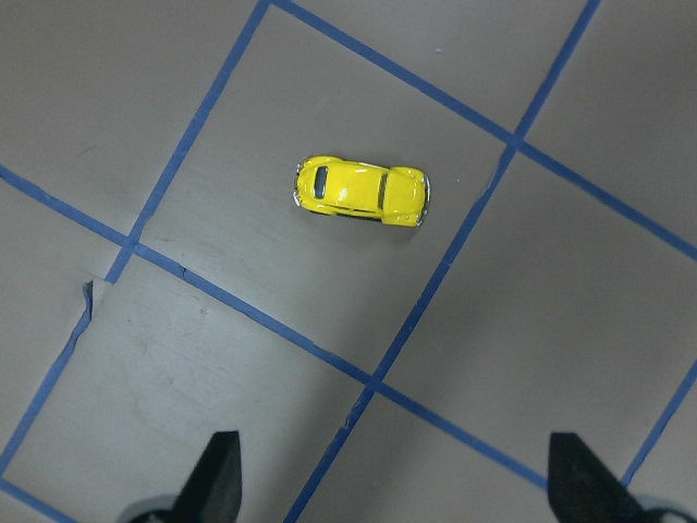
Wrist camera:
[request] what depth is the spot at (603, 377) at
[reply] 448 millimetres
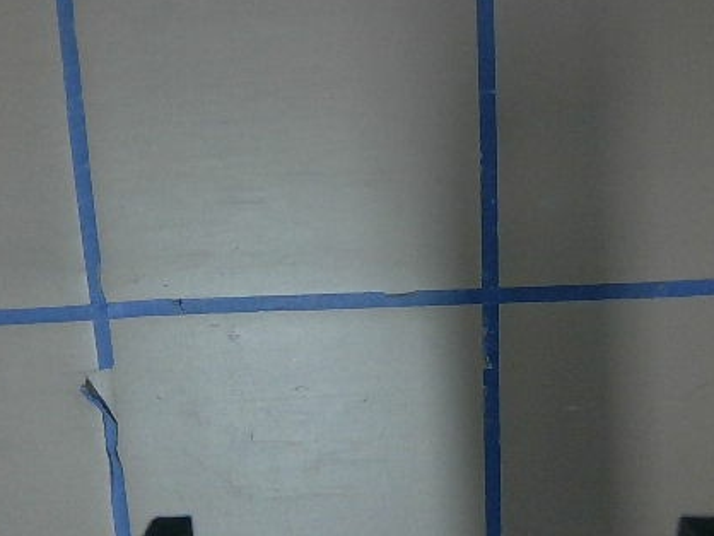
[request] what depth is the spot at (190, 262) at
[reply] 484 millimetres
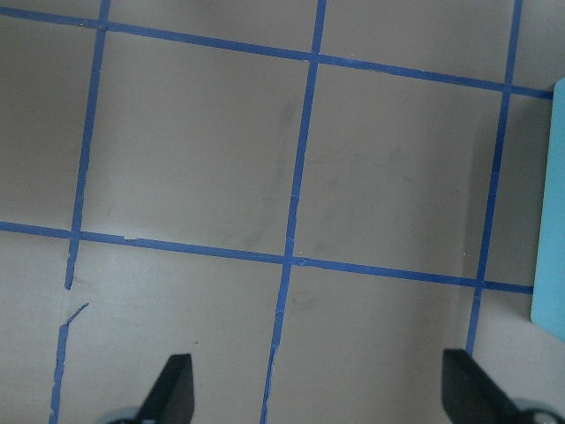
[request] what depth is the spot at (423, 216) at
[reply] 492 millimetres
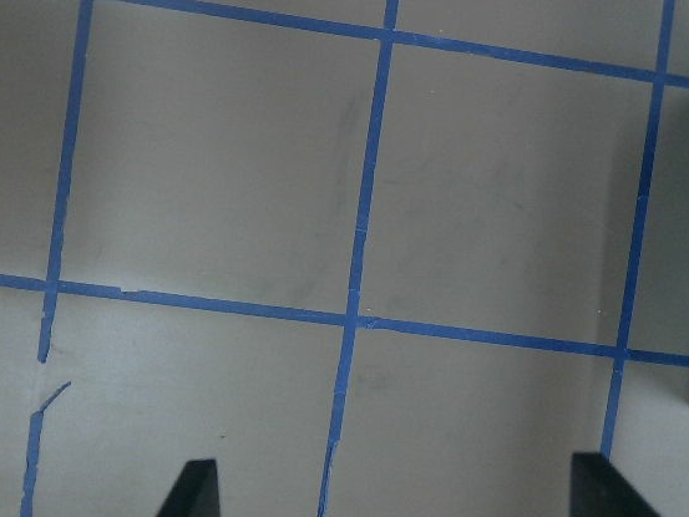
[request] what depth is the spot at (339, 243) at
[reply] 483 millimetres
